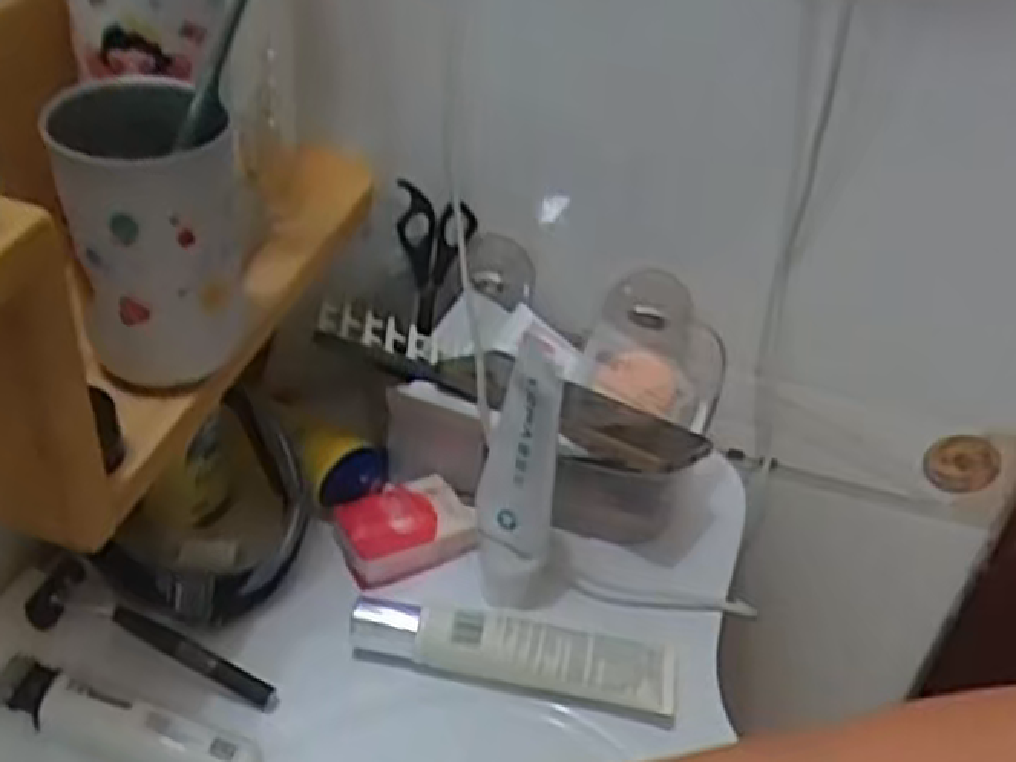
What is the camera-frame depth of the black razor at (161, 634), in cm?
64.7
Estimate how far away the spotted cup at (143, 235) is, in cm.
51.8
